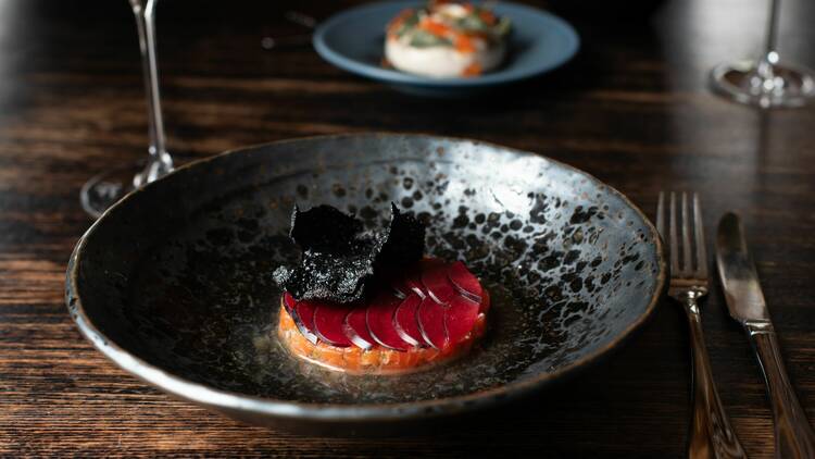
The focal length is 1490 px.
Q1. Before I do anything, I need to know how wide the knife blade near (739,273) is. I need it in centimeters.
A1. Best guess: 1.7 cm.

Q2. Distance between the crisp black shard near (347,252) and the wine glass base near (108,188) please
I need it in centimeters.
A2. Just about 23.6 cm.

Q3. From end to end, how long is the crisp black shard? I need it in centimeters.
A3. That's around 6.7 cm.

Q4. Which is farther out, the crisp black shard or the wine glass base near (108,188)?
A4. Looks like the wine glass base.

